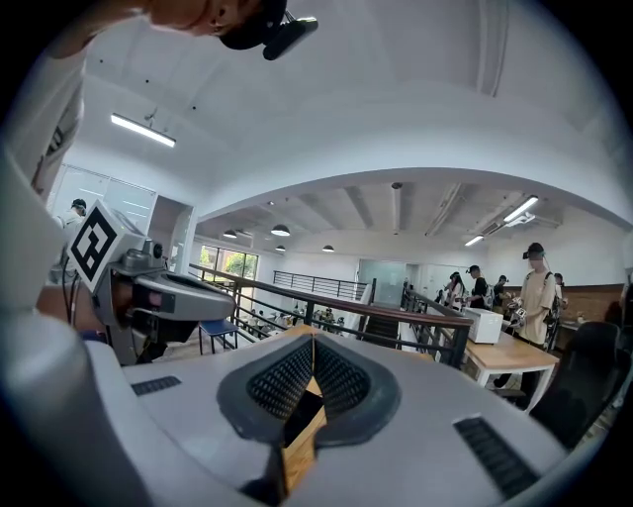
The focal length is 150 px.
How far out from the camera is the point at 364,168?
3.871ft

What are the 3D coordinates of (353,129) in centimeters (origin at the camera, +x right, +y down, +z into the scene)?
(41.0, -144.6, 131.7)

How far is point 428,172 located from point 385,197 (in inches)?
127.55

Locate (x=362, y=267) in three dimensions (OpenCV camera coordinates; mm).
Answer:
(2018, 349, 6389)

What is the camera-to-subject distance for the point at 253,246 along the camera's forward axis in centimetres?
603.1

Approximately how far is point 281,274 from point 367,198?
541.8 centimetres

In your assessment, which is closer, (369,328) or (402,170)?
(402,170)

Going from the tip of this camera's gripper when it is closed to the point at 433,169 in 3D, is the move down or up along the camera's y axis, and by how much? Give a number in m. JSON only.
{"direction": "up", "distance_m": 0.777}

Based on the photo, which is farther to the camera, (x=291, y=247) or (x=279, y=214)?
(x=291, y=247)

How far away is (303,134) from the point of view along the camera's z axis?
5.509ft

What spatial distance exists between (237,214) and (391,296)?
6.992 metres

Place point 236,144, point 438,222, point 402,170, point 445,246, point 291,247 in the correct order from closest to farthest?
1. point 402,170
2. point 236,144
3. point 438,222
4. point 445,246
5. point 291,247

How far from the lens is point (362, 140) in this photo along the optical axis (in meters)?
1.243

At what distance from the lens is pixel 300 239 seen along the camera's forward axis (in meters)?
7.239

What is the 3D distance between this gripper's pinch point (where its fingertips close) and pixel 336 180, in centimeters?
152.8

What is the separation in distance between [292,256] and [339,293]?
2.901 m

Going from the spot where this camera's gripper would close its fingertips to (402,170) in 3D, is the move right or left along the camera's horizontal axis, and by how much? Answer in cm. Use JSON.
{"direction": "right", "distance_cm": 72.0}

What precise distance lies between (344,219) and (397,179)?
454.3 cm

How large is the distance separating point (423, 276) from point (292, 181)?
5.814 meters

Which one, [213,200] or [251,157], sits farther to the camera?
[213,200]

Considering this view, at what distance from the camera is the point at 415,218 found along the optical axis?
4.457m

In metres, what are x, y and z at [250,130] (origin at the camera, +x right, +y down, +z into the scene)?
(-1.251, -2.468, 2.176)

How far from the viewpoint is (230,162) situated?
102.21 inches

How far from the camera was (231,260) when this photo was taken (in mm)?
5985

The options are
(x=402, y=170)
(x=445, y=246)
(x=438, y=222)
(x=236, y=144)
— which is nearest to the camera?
(x=402, y=170)

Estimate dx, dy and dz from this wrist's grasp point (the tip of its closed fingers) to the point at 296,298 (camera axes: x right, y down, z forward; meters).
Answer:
(-0.186, 0.314, 1.283)

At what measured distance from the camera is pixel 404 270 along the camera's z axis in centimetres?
563.3
